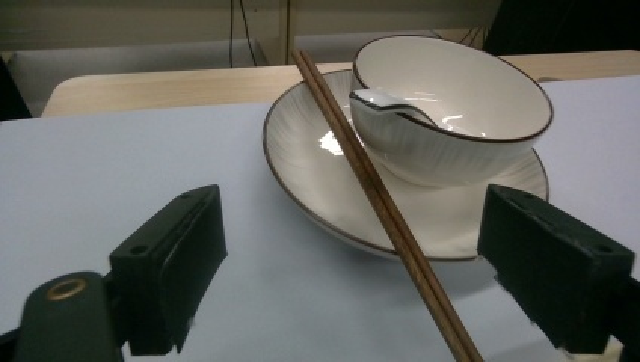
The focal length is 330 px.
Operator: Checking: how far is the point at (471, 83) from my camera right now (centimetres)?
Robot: 22.2 centimetres.
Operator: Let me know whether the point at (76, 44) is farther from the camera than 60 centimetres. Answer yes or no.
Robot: Yes.
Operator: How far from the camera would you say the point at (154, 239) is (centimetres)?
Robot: 6.8 centimetres.
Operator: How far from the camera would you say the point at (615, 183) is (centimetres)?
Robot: 25.2 centimetres.
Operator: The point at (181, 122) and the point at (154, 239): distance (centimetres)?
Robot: 20.2 centimetres.
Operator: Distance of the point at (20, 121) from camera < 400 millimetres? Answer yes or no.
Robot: Yes.
